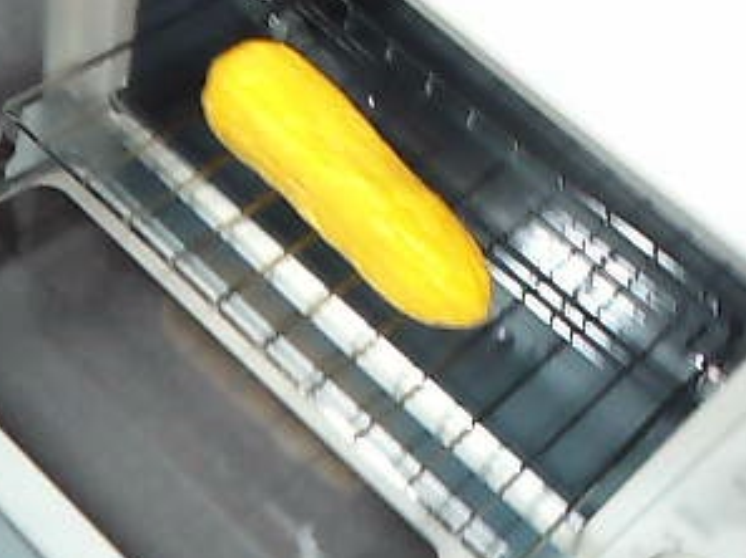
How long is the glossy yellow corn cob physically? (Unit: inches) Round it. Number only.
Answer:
5
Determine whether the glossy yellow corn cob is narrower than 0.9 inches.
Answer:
No.
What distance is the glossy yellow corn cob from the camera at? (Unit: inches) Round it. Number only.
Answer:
15
